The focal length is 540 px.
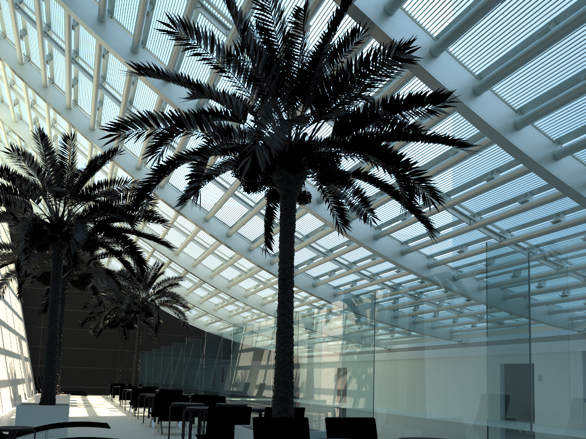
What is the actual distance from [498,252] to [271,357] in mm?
7199

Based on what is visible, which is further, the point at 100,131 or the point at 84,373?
the point at 84,373

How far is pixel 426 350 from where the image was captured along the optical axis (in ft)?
20.8

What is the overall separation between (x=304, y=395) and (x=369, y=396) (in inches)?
97.3

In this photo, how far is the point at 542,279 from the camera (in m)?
4.96

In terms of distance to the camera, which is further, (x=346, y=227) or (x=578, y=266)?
(x=346, y=227)

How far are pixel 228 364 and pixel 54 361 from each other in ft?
15.1

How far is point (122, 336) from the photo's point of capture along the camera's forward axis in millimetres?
32242

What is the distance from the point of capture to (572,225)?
37.0 ft

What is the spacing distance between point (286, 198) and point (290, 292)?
4.57 feet

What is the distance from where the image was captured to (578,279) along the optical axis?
459 cm

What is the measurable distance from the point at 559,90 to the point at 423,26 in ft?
7.82

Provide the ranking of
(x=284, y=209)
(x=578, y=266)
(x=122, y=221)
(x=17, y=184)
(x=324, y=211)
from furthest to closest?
(x=324, y=211), (x=122, y=221), (x=17, y=184), (x=284, y=209), (x=578, y=266)

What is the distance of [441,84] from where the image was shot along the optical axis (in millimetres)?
9148

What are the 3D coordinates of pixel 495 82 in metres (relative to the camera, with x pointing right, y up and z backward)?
(3.18, 2.11, -9.00)

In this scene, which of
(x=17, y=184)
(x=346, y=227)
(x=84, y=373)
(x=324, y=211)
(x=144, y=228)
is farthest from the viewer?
(x=84, y=373)

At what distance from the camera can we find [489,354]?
15.5ft

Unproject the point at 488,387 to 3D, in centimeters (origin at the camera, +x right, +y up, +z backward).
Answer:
(176, -149, -462)

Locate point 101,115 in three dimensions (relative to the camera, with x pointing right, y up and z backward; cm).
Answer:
(-631, 334, -1878)

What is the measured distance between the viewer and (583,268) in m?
4.57

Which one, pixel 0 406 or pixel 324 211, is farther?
pixel 0 406

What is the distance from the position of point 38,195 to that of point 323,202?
6942mm

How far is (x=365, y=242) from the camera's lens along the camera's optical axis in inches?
591
